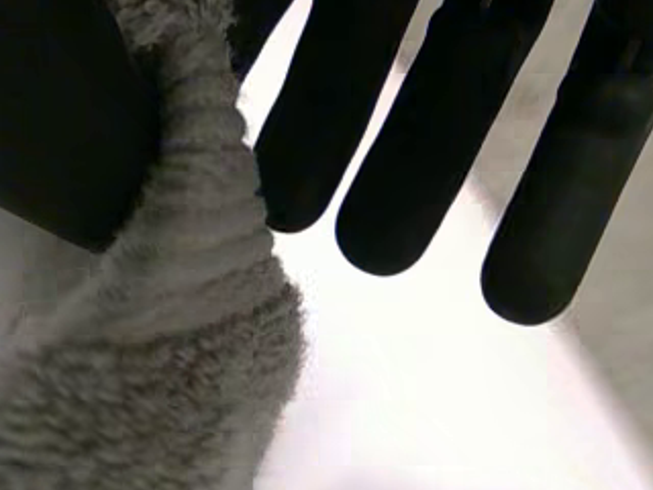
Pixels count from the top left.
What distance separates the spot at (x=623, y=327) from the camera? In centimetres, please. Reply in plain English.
Somewhere near 63.9cm.
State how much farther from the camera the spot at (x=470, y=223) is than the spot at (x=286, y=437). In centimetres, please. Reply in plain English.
I'd say 26.3cm.
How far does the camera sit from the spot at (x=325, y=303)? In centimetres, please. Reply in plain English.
About 46.2cm from the camera.
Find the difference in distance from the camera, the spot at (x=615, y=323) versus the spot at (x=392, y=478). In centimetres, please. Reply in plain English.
That's about 22.6cm.
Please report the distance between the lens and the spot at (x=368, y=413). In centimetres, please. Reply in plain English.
The spot at (x=368, y=413) sits about 43.1cm away.
